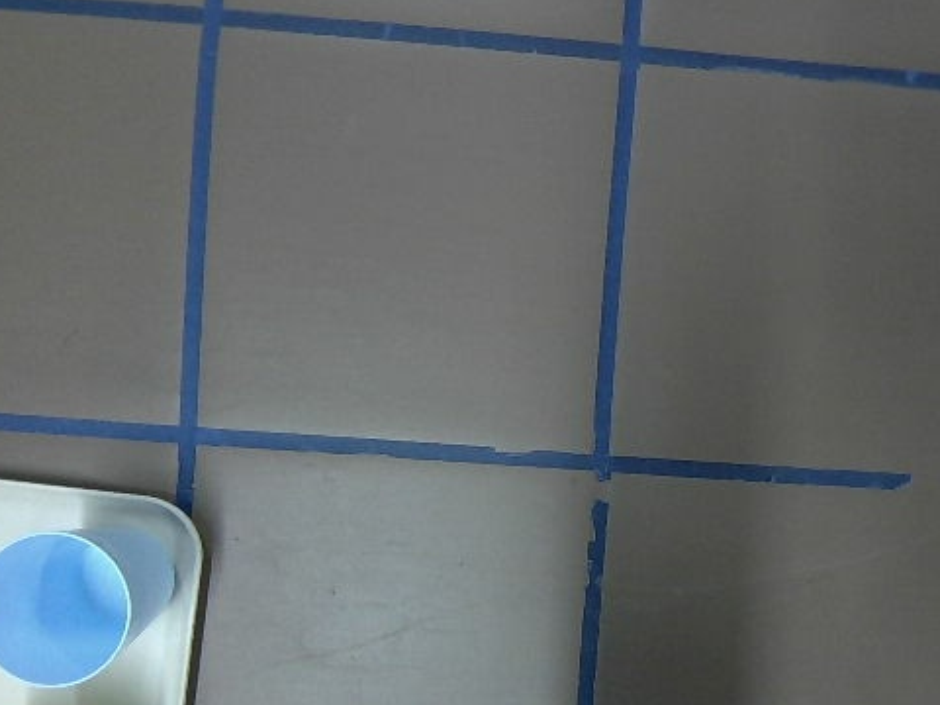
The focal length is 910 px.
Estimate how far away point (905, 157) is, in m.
0.535
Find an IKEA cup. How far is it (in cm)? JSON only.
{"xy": [65, 598], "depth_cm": 46.9}
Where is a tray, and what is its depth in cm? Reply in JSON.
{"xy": [134, 700], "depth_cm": 52.2}
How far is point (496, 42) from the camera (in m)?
0.521
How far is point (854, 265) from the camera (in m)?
0.536
